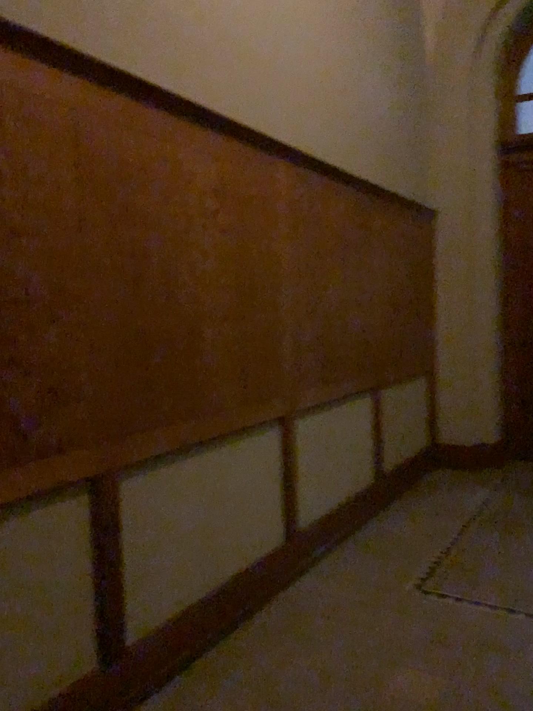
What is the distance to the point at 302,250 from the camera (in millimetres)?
3410

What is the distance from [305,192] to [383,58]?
1920 millimetres

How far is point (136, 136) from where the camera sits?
7.31 ft

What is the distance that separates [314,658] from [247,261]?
5.82 ft

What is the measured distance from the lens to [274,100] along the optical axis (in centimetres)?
320

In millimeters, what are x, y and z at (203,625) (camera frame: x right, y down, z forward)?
(-271, 1196, 2572)

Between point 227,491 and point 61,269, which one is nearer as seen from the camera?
point 61,269

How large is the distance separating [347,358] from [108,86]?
2428 millimetres

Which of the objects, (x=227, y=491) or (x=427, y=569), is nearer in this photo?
(x=227, y=491)

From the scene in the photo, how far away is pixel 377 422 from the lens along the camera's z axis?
4.59 m

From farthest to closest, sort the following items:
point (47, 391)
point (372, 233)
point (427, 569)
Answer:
point (372, 233)
point (427, 569)
point (47, 391)

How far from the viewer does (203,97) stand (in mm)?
2648

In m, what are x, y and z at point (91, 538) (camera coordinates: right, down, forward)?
(-0.60, 0.66, 2.06)

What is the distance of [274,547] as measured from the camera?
3.21 m

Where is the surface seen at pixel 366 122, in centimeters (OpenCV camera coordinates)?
(74, -164, 434)

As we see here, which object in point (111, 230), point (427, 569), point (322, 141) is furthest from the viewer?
point (322, 141)

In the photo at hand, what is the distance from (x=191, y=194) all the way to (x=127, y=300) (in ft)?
2.00

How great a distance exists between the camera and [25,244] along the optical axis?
70.7 inches

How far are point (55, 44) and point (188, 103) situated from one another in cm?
70

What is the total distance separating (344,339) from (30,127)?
2.55m

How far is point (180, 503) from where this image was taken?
251 centimetres

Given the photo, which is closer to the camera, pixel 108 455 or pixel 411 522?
pixel 108 455

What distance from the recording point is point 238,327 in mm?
2855
